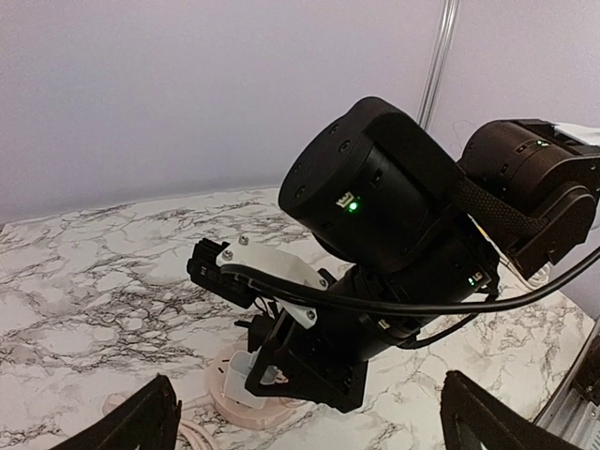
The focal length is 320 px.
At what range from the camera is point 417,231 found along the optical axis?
138 millimetres

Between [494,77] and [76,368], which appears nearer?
[76,368]

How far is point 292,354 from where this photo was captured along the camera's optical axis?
17.0 cm

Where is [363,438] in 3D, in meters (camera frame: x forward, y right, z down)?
(0.285, 0.061, 0.220)

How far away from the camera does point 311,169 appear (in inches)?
5.63

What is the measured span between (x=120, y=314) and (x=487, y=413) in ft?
1.414

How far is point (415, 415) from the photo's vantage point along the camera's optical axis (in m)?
0.312

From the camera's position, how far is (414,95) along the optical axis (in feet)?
2.807

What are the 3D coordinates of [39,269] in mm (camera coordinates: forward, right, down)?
(393, -439, 63)

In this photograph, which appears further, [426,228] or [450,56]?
[450,56]

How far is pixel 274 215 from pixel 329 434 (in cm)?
45.4

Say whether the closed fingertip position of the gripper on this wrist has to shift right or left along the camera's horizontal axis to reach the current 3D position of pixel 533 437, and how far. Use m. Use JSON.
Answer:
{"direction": "right", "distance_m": 0.051}

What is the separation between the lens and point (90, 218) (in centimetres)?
53.4

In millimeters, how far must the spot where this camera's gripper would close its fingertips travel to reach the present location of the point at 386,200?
82

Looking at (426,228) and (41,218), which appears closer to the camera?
(426,228)

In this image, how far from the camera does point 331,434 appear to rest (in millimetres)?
285

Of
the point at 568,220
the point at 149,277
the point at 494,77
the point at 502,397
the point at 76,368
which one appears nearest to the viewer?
the point at 568,220

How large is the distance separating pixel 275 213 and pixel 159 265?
274 millimetres

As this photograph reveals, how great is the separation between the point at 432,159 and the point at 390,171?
2.0 cm

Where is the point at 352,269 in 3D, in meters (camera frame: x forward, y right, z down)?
(0.193, 0.028, 0.024)

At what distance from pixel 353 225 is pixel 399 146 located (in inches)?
1.52

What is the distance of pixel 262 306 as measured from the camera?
42.1 cm

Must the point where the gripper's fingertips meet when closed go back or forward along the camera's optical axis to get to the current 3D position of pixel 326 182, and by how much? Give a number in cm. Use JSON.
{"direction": "forward", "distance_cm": 3.2}

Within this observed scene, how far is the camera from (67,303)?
0.357 metres

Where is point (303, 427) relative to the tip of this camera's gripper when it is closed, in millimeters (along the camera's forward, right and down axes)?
(196, -4, 153)

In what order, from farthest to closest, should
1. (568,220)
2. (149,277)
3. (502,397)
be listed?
(149,277) → (502,397) → (568,220)

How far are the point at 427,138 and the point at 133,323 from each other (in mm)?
399
